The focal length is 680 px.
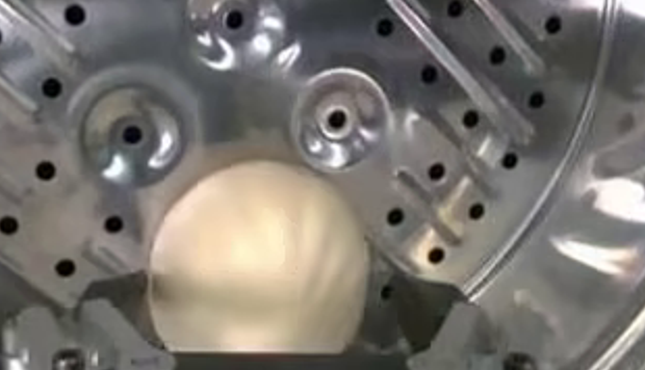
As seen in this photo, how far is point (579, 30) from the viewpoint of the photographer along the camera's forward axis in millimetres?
254

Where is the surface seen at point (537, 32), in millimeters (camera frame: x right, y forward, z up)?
(76, 251, 55)

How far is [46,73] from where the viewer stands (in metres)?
0.20

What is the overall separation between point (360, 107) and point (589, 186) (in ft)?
0.29

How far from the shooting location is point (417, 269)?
263 mm

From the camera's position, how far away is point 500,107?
0.26 metres

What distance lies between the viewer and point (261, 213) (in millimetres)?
212

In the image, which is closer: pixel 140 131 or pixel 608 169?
pixel 140 131

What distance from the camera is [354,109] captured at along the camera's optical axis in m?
0.24

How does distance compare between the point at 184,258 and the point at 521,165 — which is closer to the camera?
the point at 184,258

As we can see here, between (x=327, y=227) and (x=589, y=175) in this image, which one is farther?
(x=589, y=175)

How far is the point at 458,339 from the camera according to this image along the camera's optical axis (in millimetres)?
172

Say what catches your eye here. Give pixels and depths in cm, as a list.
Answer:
- baozi (254,262): 23.3 cm
- perforated floor (231,13): 21.6 cm

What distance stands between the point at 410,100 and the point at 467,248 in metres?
0.06

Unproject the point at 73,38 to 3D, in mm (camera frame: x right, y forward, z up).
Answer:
(-78, 204, 46)

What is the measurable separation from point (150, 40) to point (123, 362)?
0.350ft

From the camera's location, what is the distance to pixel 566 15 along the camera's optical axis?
0.25 meters

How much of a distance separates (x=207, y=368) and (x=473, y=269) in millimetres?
139
